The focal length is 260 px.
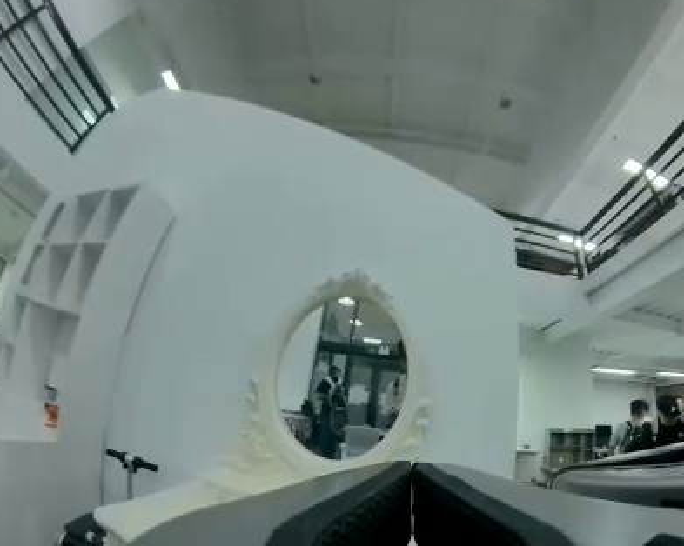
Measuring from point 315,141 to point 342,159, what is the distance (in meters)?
0.234

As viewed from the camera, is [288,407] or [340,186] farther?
[340,186]

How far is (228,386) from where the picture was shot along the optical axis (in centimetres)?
87.4

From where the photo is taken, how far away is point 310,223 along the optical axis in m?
1.163

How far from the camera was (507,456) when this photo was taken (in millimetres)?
599

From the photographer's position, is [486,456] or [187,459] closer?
[486,456]

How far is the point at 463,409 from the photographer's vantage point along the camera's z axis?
2.300 ft

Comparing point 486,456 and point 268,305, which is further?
point 268,305

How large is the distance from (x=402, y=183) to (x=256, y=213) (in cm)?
68.0

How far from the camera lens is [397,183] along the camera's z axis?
4.047 ft

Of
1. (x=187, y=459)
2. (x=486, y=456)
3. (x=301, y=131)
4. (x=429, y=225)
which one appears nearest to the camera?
(x=486, y=456)

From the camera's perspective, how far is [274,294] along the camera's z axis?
1.020 metres

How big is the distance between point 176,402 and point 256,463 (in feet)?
1.330

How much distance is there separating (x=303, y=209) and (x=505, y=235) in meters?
0.901

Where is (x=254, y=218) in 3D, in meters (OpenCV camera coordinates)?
(-0.393, -0.252, 1.233)

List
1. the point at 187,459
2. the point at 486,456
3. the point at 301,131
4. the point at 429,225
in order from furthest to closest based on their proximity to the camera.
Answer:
1. the point at 301,131
2. the point at 429,225
3. the point at 187,459
4. the point at 486,456

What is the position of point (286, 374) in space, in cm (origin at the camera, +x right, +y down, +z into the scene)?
(-20.5, 34.5, 88.4)

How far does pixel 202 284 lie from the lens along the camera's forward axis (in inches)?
43.63

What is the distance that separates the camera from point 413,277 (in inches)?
37.91

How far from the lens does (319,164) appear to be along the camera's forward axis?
4.464ft

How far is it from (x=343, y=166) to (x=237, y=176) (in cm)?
55.4

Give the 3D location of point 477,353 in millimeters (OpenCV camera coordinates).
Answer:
(461, 268, 787)

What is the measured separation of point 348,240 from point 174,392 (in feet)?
2.933
